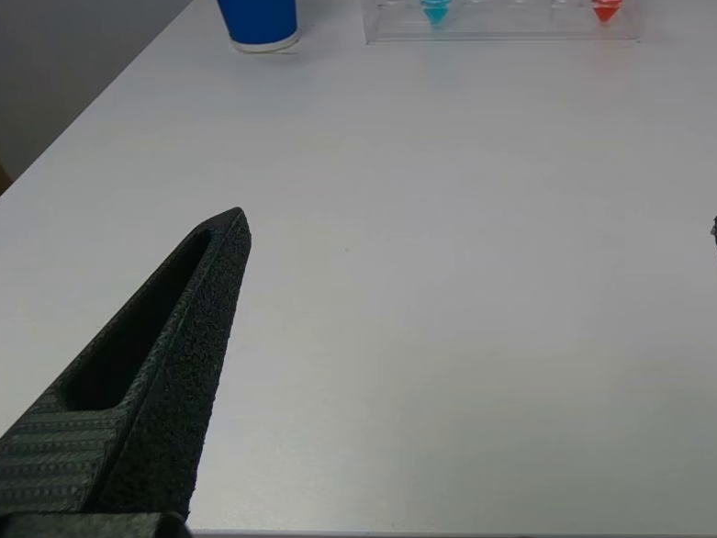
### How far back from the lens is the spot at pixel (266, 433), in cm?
The spot at pixel (266, 433) sits about 24.9 centimeters away.

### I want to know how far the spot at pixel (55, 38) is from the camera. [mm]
Close to 847 millimeters.

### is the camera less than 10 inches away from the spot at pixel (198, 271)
Yes.

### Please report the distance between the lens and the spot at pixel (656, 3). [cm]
It's 53.5 centimeters away.

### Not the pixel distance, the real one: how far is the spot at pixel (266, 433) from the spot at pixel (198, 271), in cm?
It's about 16.2 centimeters.

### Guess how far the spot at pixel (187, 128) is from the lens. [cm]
43.3 centimeters.

